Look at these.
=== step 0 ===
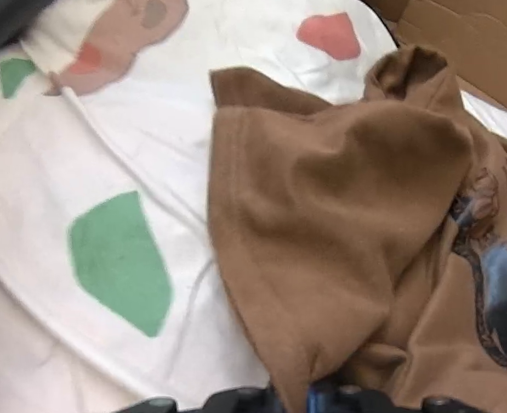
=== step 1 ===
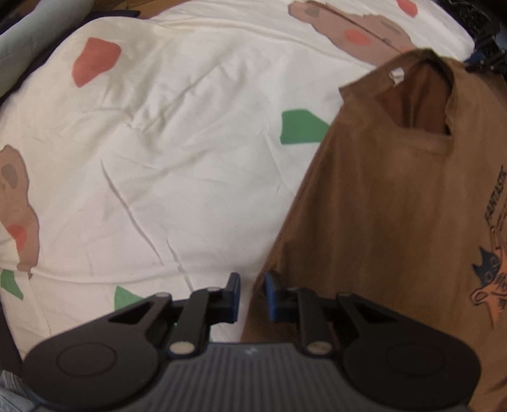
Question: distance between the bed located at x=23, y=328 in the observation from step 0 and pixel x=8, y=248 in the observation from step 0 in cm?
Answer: 4.4 centimetres

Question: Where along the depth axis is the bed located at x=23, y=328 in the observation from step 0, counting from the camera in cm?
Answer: 16.2 centimetres

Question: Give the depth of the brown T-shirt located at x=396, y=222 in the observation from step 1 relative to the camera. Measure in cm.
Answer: 15.0 centimetres

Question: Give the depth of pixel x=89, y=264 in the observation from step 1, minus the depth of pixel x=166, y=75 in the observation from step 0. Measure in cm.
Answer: -12.6 centimetres

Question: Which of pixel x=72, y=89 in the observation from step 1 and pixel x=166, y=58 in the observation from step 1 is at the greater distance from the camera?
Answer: Pixel x=166, y=58 in the observation from step 1

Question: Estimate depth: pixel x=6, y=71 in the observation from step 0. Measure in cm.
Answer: 28.2 centimetres

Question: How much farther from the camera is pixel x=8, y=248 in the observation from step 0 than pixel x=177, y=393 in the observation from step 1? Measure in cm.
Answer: 14.0 centimetres

